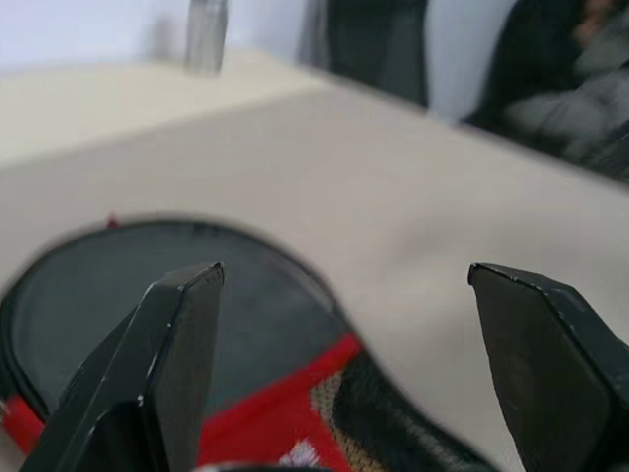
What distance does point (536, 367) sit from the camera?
0.07m

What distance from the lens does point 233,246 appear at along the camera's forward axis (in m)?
0.35

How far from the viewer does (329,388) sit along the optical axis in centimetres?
25.4

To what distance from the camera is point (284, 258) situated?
0.35 metres

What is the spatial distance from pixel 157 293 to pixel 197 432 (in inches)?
0.92

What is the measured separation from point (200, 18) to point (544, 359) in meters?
0.76

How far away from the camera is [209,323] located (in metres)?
0.09

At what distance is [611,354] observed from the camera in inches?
2.56

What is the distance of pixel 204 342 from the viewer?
0.08 meters

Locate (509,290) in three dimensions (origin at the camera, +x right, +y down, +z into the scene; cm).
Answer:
(3.6, 1.0, 8.7)

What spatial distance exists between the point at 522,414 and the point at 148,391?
0.06 metres

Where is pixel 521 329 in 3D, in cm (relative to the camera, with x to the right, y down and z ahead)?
(3.5, 1.6, 8.1)

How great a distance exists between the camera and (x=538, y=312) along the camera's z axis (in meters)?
0.08

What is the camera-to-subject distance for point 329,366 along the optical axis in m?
0.27

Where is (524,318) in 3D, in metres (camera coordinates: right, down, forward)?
(0.036, 0.014, 0.081)
